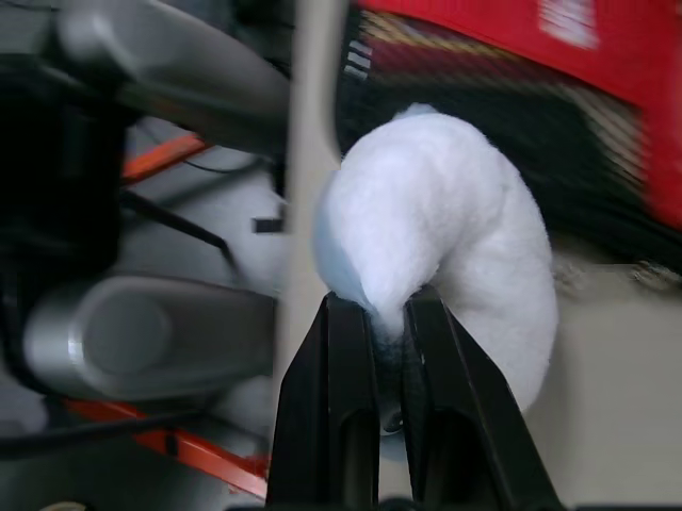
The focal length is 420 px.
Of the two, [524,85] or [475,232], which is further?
[524,85]

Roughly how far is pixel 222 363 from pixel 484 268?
300 mm

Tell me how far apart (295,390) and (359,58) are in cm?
13.8

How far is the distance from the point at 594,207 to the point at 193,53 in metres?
0.339

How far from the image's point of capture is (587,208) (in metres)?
0.151

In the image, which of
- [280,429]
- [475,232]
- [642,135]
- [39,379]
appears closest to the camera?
[280,429]

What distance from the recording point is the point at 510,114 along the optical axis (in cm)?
15.4

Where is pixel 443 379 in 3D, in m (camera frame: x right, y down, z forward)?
(0.017, 0.020, 0.066)

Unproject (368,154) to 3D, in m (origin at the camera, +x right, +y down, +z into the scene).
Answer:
(0.008, -0.024, 0.101)

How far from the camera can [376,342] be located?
8.1 cm

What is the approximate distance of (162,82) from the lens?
0.347m

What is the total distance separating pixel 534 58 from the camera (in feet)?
0.508

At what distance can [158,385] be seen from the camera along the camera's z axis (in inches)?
12.29

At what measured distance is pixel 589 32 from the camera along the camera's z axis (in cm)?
15.6

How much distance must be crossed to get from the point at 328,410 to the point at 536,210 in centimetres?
8.8

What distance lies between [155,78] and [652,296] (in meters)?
0.361

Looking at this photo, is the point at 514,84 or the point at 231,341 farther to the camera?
the point at 231,341

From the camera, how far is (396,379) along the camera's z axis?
0.084m

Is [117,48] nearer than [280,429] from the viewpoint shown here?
No

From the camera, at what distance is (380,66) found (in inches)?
6.32

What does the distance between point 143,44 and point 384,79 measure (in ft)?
0.849

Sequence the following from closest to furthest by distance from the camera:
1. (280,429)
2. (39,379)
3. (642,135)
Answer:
1. (280,429)
2. (642,135)
3. (39,379)

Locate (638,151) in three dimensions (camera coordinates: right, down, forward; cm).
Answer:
(11.1, -3.8, 15.3)
